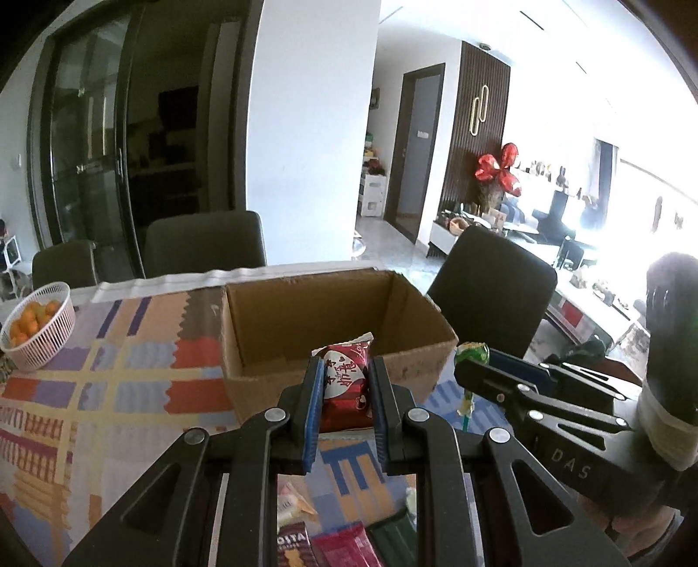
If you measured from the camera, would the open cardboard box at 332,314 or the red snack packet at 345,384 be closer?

the red snack packet

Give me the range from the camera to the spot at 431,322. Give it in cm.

30.6cm

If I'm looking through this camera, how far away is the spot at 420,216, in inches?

108.5in

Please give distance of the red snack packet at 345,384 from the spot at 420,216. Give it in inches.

114.7in

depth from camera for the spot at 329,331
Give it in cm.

38.7cm

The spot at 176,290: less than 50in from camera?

yes

